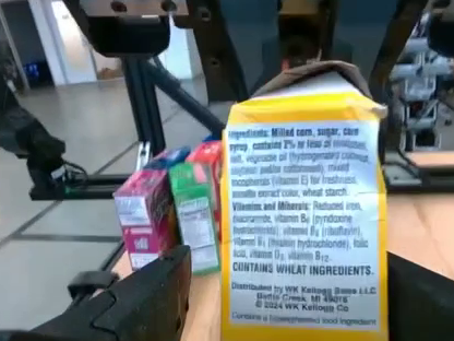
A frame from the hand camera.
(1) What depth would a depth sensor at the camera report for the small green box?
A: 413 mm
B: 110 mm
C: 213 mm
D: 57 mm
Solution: A: 413 mm
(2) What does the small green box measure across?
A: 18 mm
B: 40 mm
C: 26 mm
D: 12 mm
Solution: B: 40 mm
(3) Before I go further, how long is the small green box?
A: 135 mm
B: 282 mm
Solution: A: 135 mm
